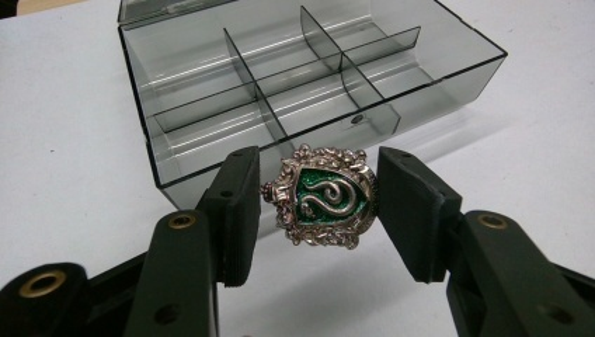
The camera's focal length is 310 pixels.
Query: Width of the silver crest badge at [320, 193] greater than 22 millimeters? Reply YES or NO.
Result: YES.
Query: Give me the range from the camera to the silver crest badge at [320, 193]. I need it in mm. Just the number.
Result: 91
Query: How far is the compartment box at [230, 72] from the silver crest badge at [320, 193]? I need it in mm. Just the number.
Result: 157
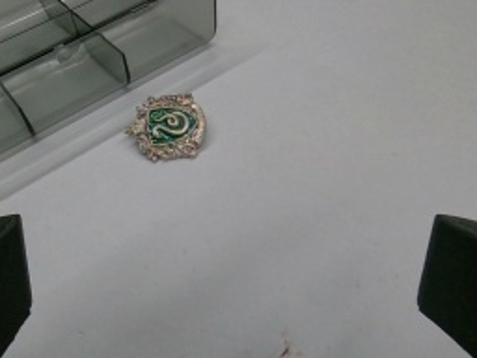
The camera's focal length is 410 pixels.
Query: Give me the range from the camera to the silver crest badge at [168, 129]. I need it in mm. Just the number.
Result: 198
